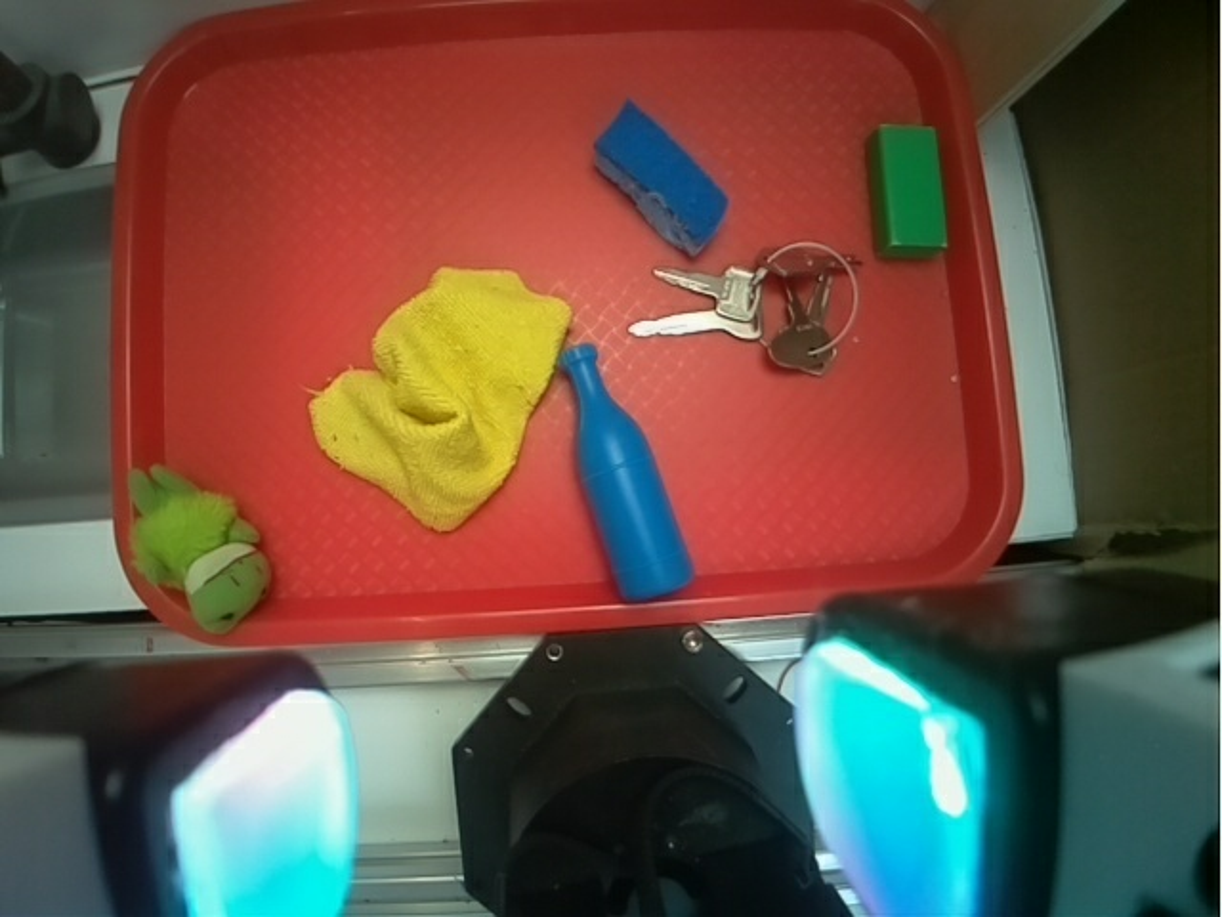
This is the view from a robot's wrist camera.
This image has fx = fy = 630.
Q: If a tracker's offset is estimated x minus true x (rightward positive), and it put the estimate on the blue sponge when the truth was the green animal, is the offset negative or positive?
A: positive
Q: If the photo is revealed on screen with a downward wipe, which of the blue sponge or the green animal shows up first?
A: the blue sponge
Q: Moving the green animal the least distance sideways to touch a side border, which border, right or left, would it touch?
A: left
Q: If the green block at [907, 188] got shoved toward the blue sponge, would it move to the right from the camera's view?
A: no
